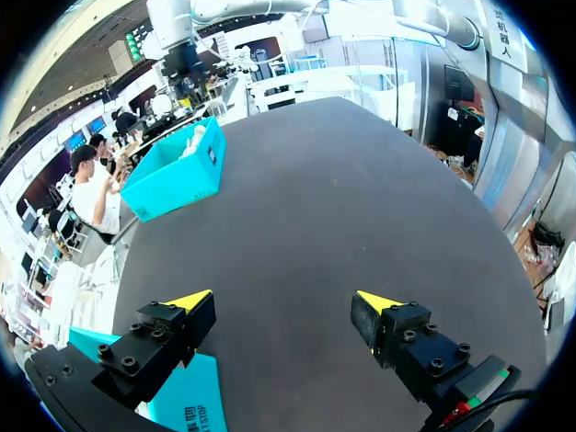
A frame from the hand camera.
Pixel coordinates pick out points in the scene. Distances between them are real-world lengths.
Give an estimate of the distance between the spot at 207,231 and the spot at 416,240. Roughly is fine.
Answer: 44 centimeters
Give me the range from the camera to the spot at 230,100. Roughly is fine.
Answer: 307 centimeters
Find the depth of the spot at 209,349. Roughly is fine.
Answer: 24 centimeters
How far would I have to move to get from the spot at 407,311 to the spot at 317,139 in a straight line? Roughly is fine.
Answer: 62 centimeters
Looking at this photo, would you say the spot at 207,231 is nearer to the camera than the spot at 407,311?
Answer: no
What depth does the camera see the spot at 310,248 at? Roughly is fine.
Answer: 34 centimeters
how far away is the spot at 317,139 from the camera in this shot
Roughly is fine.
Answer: 61 centimeters
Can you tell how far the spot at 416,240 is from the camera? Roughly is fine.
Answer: 30 centimeters
